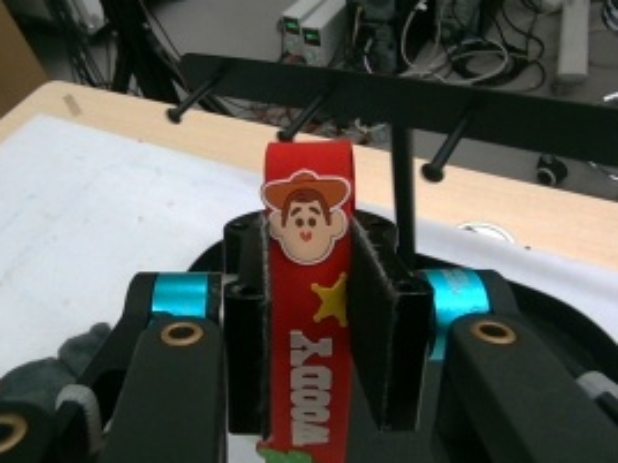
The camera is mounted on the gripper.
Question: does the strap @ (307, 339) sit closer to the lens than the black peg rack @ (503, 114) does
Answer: Yes

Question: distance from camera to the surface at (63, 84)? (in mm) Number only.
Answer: 690

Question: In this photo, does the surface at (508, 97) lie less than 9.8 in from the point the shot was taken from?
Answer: Yes

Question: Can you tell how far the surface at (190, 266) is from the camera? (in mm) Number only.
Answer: 412

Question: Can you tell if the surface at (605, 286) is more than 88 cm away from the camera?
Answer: No

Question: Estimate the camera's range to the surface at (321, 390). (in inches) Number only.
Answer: 4.3

